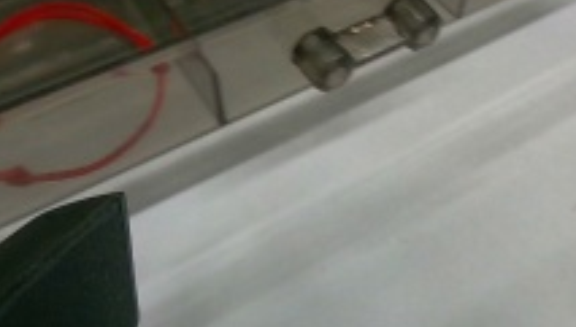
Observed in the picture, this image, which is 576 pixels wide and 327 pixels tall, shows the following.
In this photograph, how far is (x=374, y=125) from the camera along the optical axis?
181 mm

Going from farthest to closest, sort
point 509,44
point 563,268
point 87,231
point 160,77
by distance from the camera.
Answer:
point 509,44 > point 563,268 > point 160,77 > point 87,231

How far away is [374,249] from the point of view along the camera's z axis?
6.08 inches

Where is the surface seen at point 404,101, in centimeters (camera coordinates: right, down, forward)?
(3.7, -2.0, 18.6)

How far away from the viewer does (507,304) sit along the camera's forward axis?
0.467 ft

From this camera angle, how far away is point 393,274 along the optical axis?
5.89 inches

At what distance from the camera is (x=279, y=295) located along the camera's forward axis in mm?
148

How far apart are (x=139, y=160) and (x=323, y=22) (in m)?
0.05

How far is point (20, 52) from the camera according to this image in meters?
0.18

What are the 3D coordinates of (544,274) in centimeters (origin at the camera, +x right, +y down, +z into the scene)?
(6.8, 2.9, 14.6)

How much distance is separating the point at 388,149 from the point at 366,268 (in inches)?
1.59

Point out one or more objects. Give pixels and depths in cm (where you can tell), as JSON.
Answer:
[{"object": "red rubber band", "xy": [36, 87]}, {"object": "drawer handle", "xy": [363, 39], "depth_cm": 13.4}]

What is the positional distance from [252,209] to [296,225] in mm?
13

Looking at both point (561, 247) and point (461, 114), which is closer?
point (561, 247)

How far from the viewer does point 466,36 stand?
0.20 metres

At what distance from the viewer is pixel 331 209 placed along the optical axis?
0.16m

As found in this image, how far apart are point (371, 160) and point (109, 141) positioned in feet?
0.25

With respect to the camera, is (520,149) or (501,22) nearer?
(520,149)
